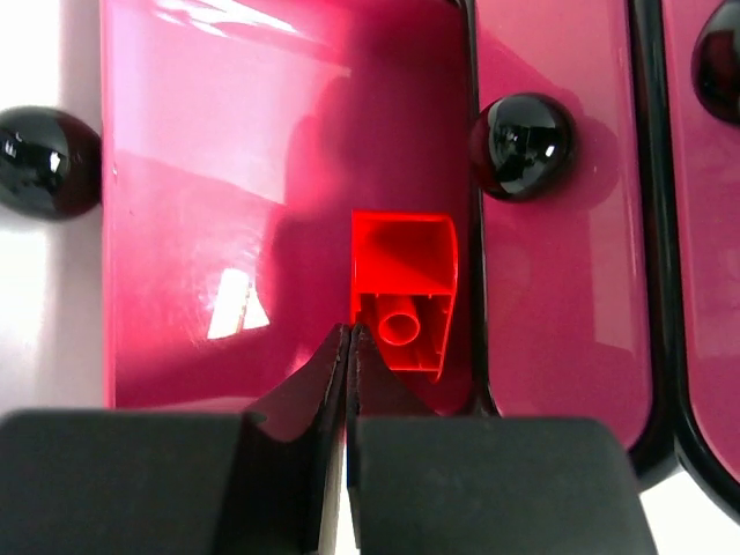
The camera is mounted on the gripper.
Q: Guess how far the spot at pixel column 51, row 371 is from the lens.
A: I'd estimate 13.6 centimeters.
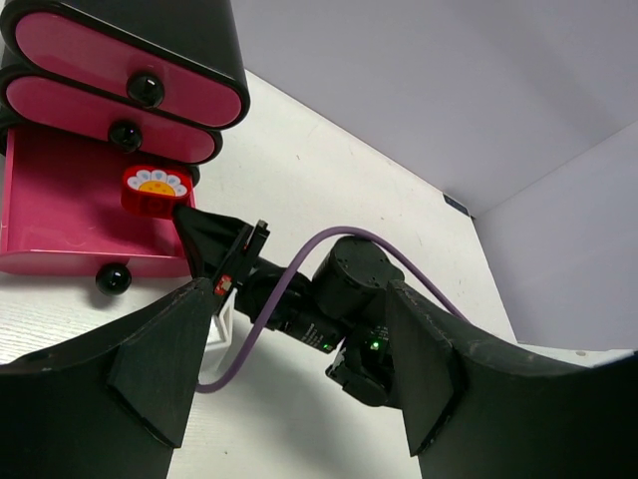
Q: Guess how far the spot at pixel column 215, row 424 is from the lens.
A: I'd estimate 37.7 centimeters.
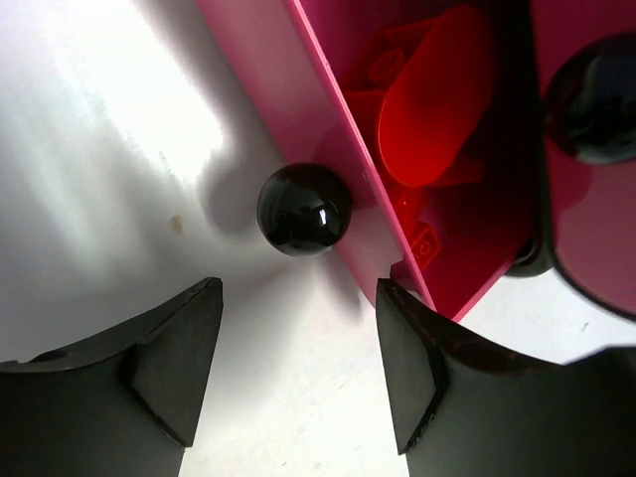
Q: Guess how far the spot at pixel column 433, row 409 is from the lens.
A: I'd estimate 7.8 centimeters.
